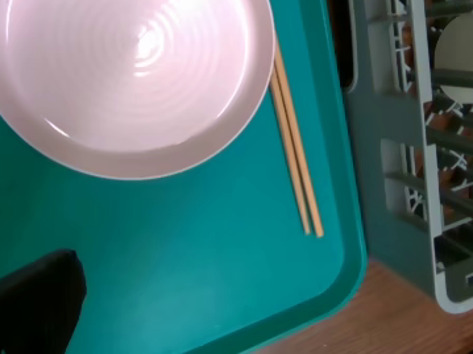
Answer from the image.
Would the gripper have to move left or right to meet the white plate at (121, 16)?
The white plate is positioned to the gripper's left.
What's the sideways correction so the jaws line up with the wooden chopstick at (282, 99)?
The lateral move that lines the hand up with the wooden chopstick at (282, 99) is 0.5 cm left.
how far is the wooden chopstick at (282, 99) in front of gripper along the direction its pointing
Depth-wise, along the approach, the wooden chopstick at (282, 99) lies in front of the fingers by 23.9 cm.
In the direction the fingers point, how far is the white plate ahead of the jaws?
The fingertips would come level with the white plate after a forward move of 21.7 cm.
